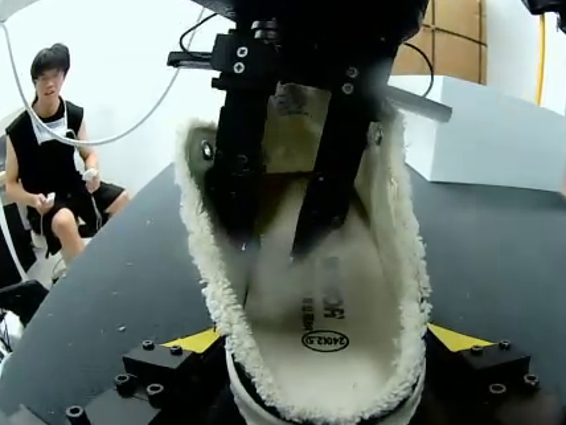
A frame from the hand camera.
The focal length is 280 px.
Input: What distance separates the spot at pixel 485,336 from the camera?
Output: 10.9 cm
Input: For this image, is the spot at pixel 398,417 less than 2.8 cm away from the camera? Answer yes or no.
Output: no
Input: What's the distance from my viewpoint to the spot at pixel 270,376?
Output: 7.6 cm
